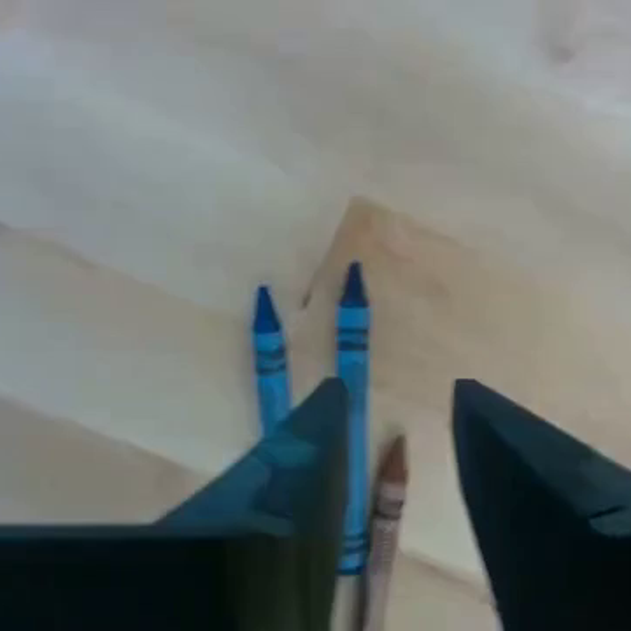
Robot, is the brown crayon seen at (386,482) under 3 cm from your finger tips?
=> no
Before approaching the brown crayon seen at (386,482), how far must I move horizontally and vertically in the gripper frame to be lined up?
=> left: 0.3 cm / down: 4.8 cm
